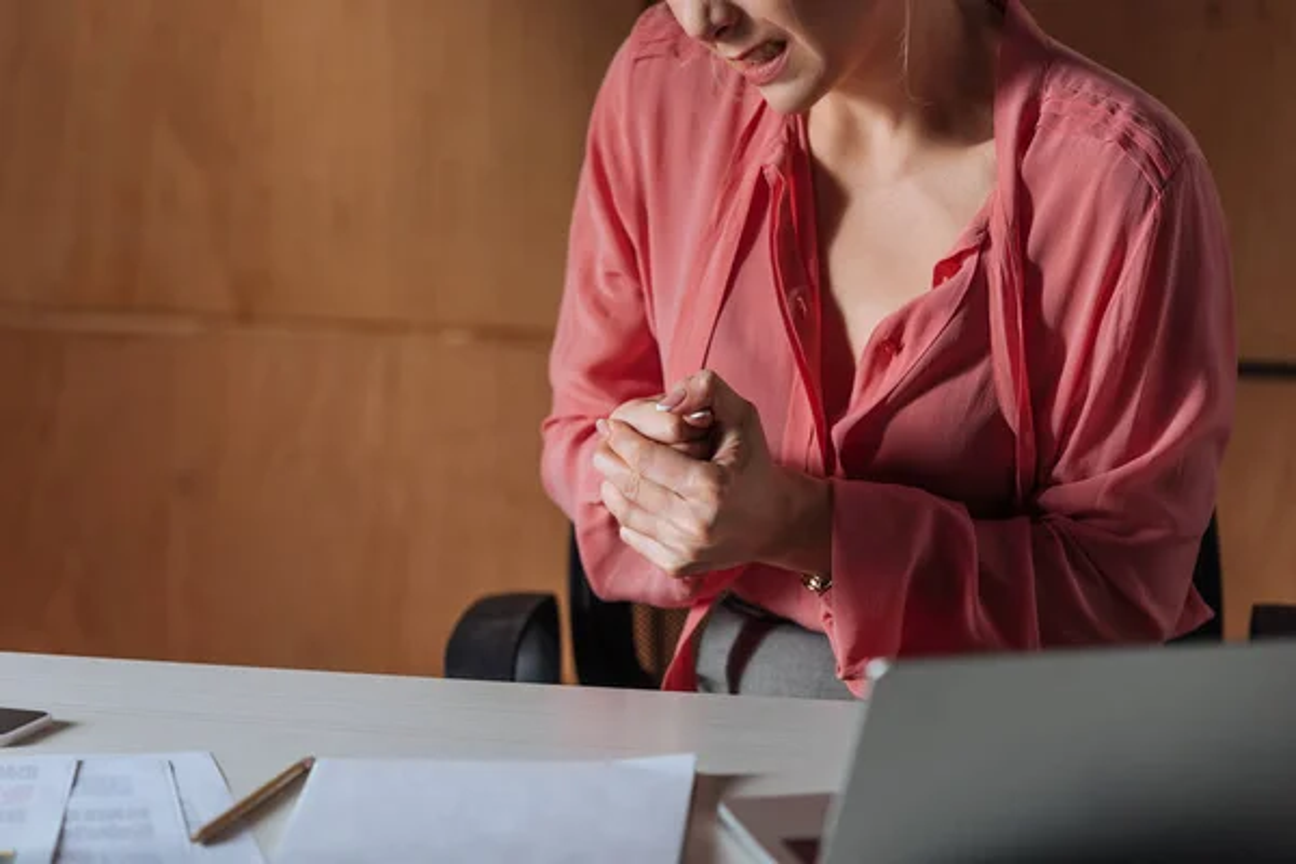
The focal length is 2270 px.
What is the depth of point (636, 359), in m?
1.706
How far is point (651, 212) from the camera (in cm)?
168.5
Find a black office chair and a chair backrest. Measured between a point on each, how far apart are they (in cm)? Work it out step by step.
Black office chair: at (653, 633), depth: about 170.0 cm
Chair backrest: at (653, 631), depth: about 170.0 cm
Gap across the image: about 0.2 cm
Depth gap = 170.0 - 170.0 = 0.0 cm
Total distance = sqrt(gap across the image^2 + depth gap^2) = sqrt(0.2^2 + 0.0^2) = 0.2 cm
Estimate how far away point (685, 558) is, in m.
1.433
